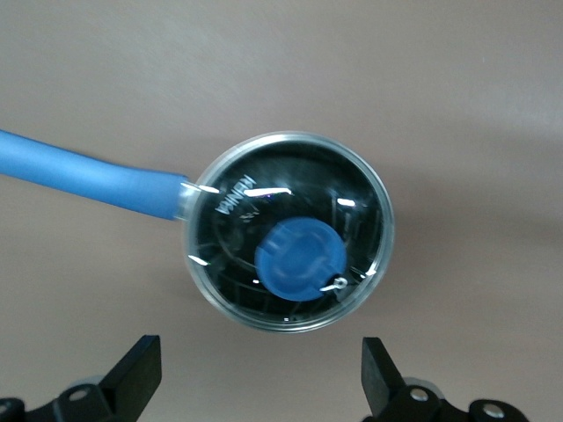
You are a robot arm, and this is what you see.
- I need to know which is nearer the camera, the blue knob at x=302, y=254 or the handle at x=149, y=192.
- The blue knob.
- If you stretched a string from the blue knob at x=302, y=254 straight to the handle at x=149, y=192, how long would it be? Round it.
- Around 5 inches.
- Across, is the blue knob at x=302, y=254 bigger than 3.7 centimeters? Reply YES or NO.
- YES.
